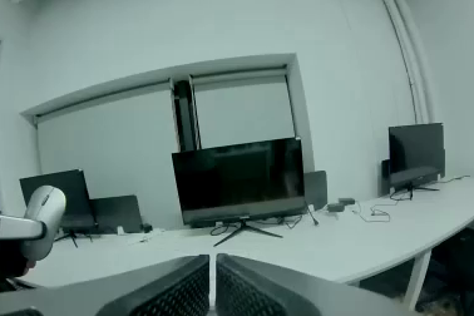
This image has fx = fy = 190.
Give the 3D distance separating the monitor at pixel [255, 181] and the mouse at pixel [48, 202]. Roughly 30.7 in
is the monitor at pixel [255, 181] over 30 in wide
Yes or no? No
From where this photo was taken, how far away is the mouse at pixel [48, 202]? Roughly 8.5 in
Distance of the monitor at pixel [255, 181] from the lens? Roughly 34.4 in
